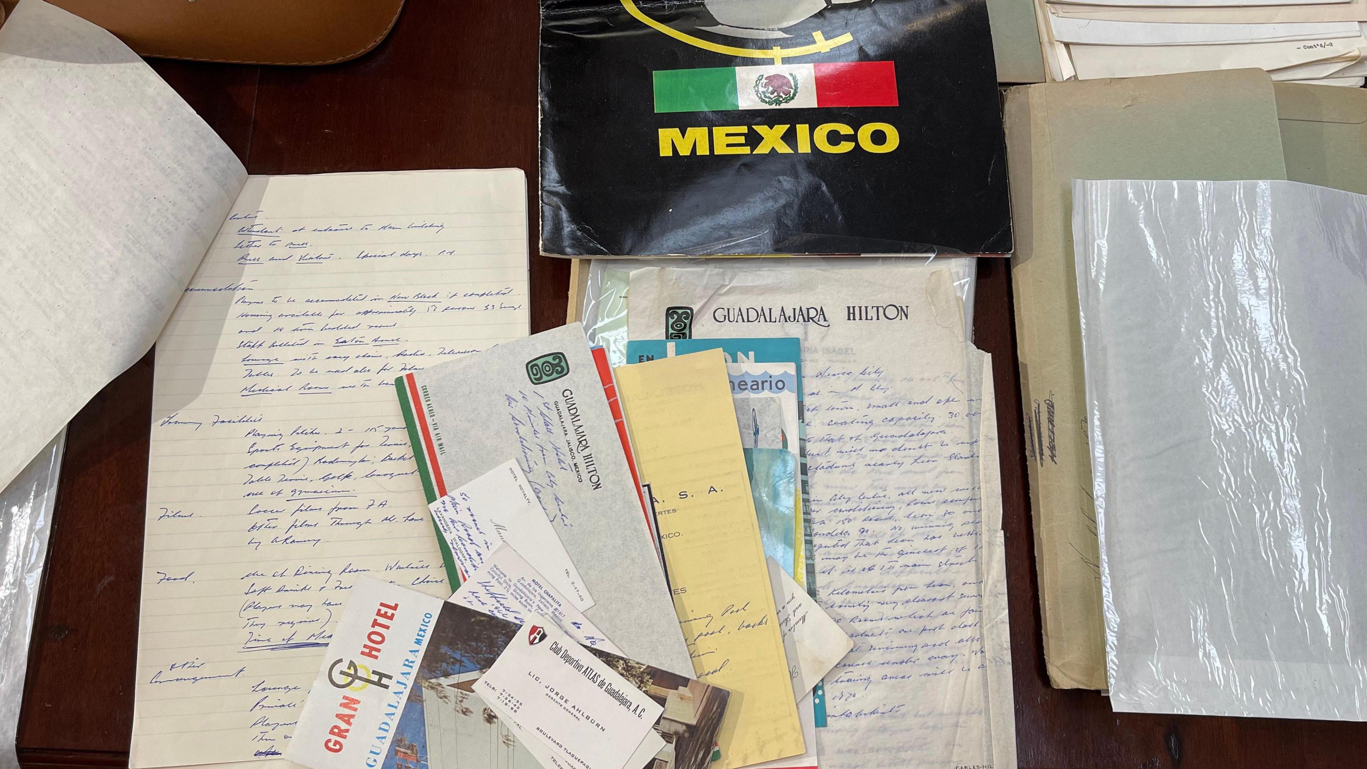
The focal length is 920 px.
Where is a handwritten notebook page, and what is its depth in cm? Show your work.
Pixel: (302, 437)
Endpoints: (167, 765), (409, 174)
Size in the image = sqrt((409 - 167)**2 + (765 - 174)**2) = 639 px
True size ~ 36.5 cm
Distance = focal length * true size / size in the image = 920 * 36.5 / 639 = 52.6 cm
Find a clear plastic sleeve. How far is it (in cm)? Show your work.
Pixel: (618, 275)
Endpoints: (585, 300), (976, 262)
Size in the image = sqrt((976 - 585)**2 + (300 - 262)**2) = 393 px
True size ~ 23.2 cm
Distance = focal length * true size / size in the image = 920 * 23.2 / 393 = 54.3 cm
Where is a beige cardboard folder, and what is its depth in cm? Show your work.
Pixel: (1045, 289)
Endpoints: (1050, 678), (1143, 81)
Size in the image = sqrt((1143 - 1050)**2 + (678 - 81)**2) = 604 px
True size ~ 35.5 cm
Distance = focal length * true size / size in the image = 920 * 35.5 / 604 = 54.1 cm
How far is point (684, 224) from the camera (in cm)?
53.8
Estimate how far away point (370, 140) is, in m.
0.57
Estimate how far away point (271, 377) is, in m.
0.53
